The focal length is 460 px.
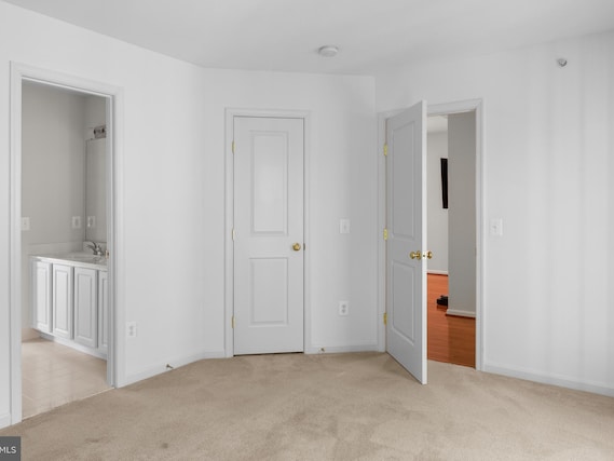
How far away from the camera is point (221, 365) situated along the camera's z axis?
3697 millimetres

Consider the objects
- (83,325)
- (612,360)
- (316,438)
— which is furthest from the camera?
(83,325)

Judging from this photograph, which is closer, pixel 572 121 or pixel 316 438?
pixel 316 438

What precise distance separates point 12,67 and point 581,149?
144 inches

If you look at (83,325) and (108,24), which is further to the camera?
(83,325)

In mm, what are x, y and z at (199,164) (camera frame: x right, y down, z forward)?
(-906, -552, 3828)

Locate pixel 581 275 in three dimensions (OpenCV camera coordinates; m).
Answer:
(1.91, 0.32, 3.27)

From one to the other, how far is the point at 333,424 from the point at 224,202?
6.62ft

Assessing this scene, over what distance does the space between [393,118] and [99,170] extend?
9.73ft

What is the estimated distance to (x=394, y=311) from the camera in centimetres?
390

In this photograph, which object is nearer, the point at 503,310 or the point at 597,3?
the point at 597,3

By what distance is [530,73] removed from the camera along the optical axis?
3.43m

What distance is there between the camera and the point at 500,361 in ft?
11.7

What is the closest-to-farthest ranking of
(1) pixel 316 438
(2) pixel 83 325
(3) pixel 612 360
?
1. (1) pixel 316 438
2. (3) pixel 612 360
3. (2) pixel 83 325

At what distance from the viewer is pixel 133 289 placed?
3.34 m

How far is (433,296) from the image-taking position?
664cm

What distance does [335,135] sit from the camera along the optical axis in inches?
159

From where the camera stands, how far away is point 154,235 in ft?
11.4

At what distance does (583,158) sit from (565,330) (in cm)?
122

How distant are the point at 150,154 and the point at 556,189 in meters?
2.98

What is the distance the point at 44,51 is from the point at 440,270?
7.34m

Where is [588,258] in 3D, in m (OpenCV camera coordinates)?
(1.95, 0.19, 3.25)

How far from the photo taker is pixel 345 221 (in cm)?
408
